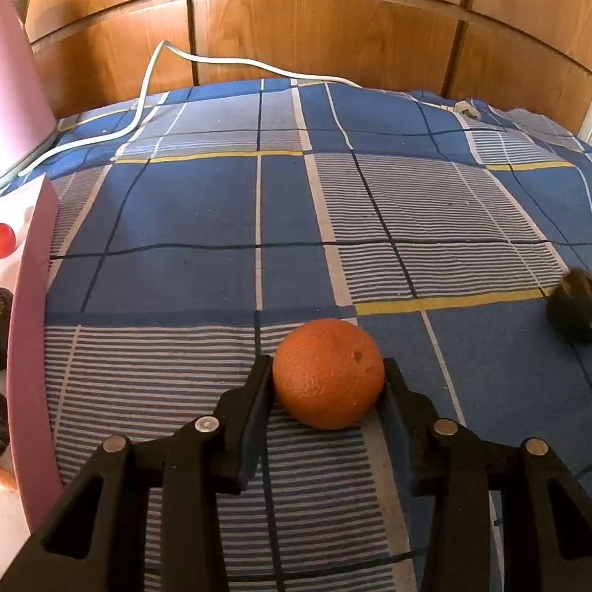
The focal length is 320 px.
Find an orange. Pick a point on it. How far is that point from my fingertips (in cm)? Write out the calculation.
Where the fingertips would meet: pixel (322, 365), depth ≈ 13.1 cm
Orange: pixel (327, 369), depth ≈ 9.1 cm
Forward = object depth - fingertip depth = 9.1 - 13.1 = -4.0 cm
Right of the fingertips ≈ 0.1 cm
Down from the fingertips ≈ -0.9 cm
Total distance = sqrt(forward^2 + right^2 + down^2) = sqrt((-4.0)^2 + 0.1^2 + (-0.9)^2) = 4.1 cm
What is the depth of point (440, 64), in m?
0.382
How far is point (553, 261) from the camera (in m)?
0.188
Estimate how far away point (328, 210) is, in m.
0.196
